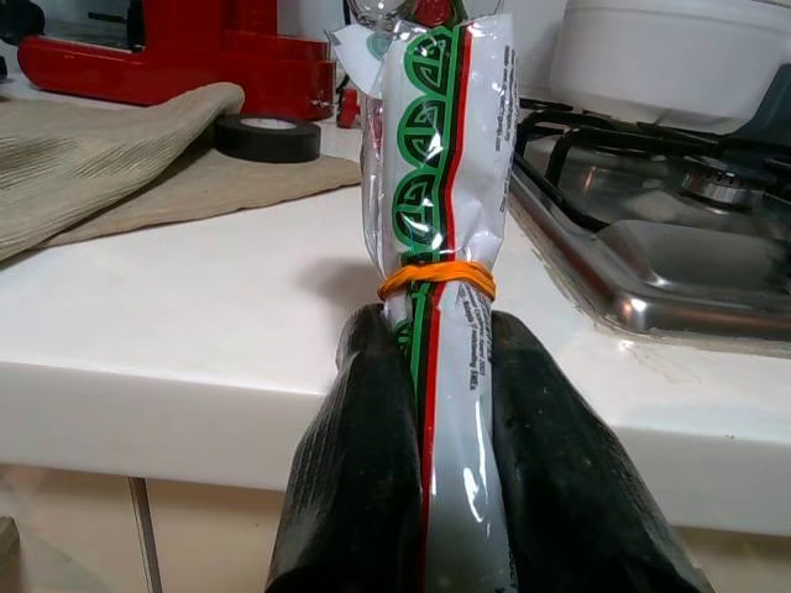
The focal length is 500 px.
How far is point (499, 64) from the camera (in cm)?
9.6
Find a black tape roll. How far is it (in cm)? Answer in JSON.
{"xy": [262, 138], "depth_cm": 31.2}
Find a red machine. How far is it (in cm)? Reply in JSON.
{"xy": [204, 42], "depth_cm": 41.6}
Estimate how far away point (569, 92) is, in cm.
47.3
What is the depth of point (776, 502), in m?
0.138
